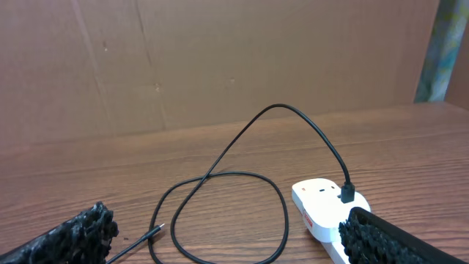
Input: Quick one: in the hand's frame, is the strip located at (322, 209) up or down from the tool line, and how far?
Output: Down by 0.116 meters.
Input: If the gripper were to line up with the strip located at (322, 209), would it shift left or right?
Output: right
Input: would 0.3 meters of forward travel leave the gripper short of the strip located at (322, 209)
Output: No.
